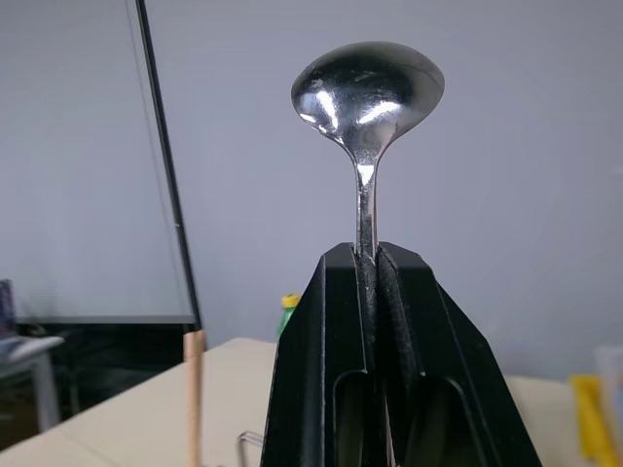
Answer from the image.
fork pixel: no fork visible
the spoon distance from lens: 0.107 metres
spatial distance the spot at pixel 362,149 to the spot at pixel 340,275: 0.049 metres
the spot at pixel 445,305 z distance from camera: 0.067 metres
